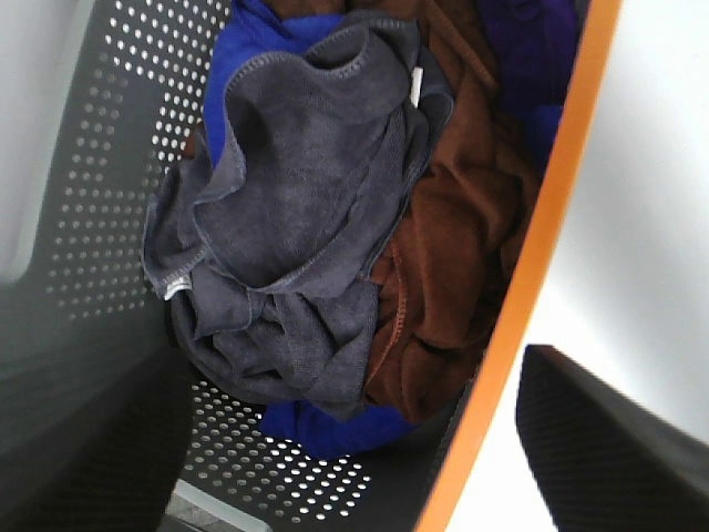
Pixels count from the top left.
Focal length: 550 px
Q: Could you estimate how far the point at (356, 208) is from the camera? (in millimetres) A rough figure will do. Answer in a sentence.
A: From the viewpoint of this photo, the point at (356, 208) is 323 mm away.
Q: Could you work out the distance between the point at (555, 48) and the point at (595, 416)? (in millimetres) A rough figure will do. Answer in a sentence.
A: The 3D distance between the point at (555, 48) and the point at (595, 416) comes to 299 mm.
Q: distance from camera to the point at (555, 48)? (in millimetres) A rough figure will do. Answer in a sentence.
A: Along the camera's viewing axis, the point at (555, 48) is 335 mm out.
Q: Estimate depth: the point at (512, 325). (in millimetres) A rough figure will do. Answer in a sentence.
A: Along the camera's viewing axis, the point at (512, 325) is 189 mm out.
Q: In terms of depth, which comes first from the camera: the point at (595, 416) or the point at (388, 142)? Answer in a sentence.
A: Of the two, the point at (595, 416) and the point at (388, 142), the one nearest the camera is the point at (595, 416).
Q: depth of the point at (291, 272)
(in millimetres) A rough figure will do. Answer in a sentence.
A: The camera sees the point at (291, 272) at a depth of 323 mm.
